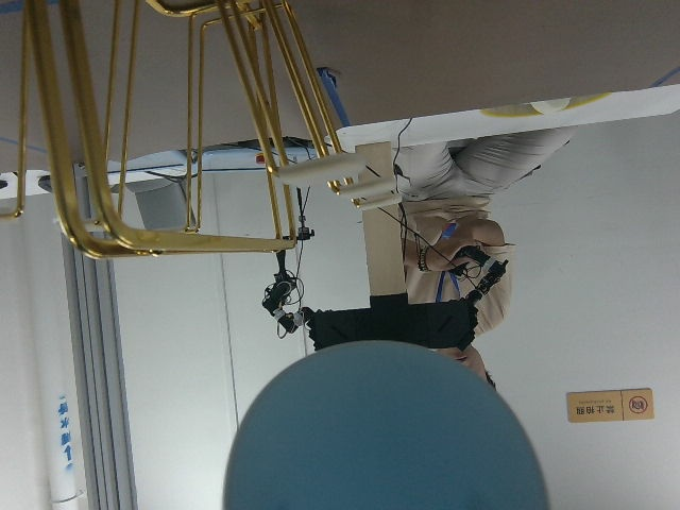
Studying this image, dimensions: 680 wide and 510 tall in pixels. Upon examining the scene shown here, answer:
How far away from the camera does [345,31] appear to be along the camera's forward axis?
39.5cm

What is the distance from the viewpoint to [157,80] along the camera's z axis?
0.458 metres

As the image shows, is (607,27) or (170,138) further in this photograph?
(170,138)

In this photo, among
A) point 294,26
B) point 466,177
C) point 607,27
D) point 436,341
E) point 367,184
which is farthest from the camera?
point 466,177

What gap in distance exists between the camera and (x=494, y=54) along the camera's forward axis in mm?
475

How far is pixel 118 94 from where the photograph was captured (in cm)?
48.0

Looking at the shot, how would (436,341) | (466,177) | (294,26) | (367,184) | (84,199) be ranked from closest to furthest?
(367,184), (294,26), (84,199), (436,341), (466,177)

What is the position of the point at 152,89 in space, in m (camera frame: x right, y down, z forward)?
(-0.182, -0.163, 0.479)

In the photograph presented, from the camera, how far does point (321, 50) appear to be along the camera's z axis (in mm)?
426

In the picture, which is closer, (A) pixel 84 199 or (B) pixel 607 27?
(B) pixel 607 27

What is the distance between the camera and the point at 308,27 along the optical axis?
38.0 centimetres

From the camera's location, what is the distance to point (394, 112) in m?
0.628

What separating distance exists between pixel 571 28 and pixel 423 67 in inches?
5.28

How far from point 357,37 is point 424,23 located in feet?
0.180

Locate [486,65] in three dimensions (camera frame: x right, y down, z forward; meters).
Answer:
(0.149, -0.195, 0.501)

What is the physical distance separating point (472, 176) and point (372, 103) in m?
1.146

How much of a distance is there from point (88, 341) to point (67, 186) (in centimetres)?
67.5

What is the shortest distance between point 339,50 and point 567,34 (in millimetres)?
209

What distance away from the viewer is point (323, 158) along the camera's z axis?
15.0 cm

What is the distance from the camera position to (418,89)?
554 mm

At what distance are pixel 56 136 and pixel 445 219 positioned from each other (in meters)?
1.603

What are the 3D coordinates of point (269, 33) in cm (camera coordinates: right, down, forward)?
(-5.4, -17.3, 38.1)

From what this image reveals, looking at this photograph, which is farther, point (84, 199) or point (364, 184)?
point (84, 199)
